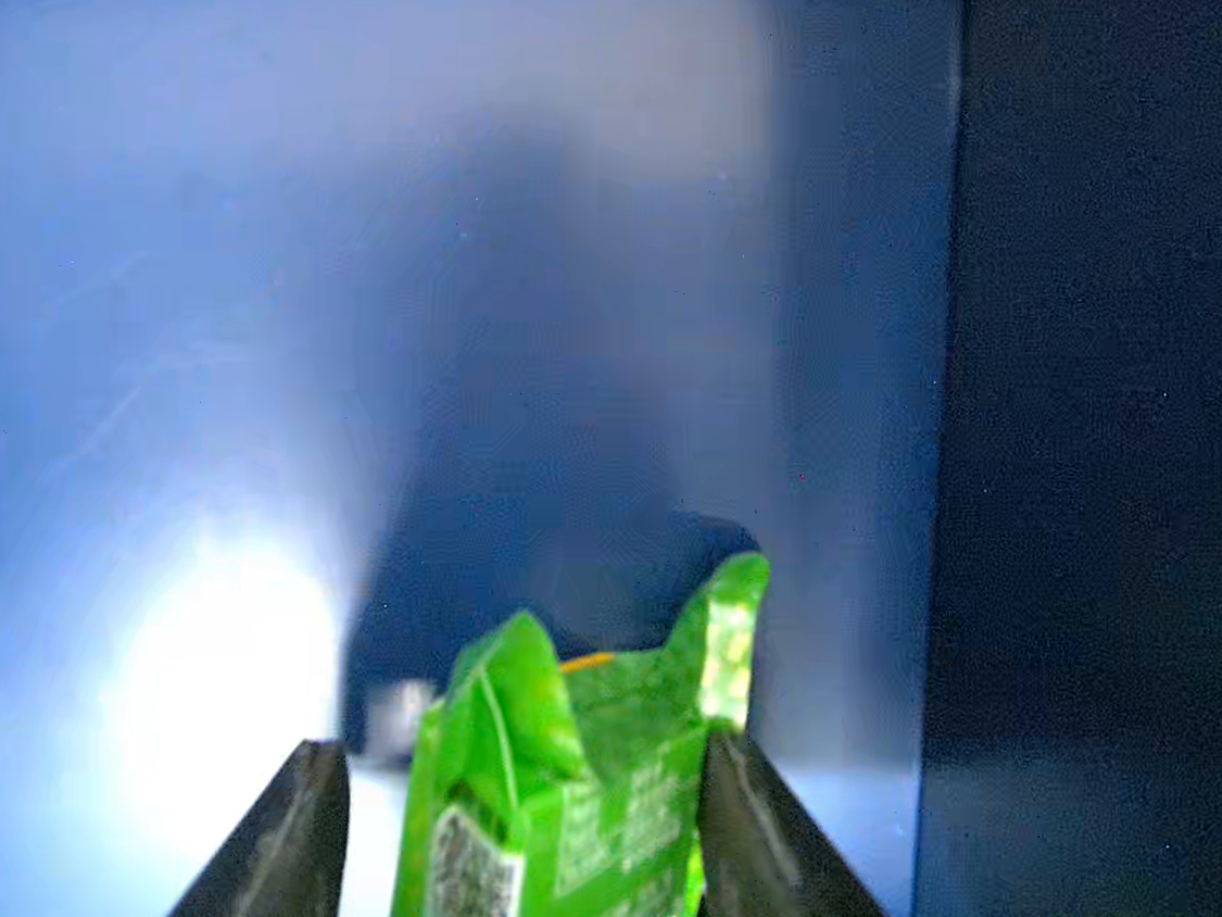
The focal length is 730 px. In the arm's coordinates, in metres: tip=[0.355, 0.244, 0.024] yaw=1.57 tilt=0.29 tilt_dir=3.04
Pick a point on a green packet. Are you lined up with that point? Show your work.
Green packet: pixel (544, 908)
Going straight down, the gripper lands at: (541, 791)
Gap right in the picture ≈ 0.000 m
Gap up in the picture ≈ 0.003 m
Picture right, in the arm's axes = (cos(yaw), sin(yaw)) = (cos(1.57), sin(1.57)) = (0.001, 1.000)
Picture up, in the arm's axes = (-sin(yaw), cos(yaw)) = (-1.000, 0.001)
Move = gap right * picture right + gap up * picture up = 0.000 * (0.001, 1.000) + 0.003 * (-1.000, 0.001) = (-0.003, 0.000) m
Target = tip + move = (0.355, 0.244) + (-0.003, 0.000) = (0.352, 0.244) m
Distance to move = sqrt((-0.003)^2 + 0.000^2) = 0.003 m
Lined up (within 0.02 m)? 0.003 < 0.02, so yes
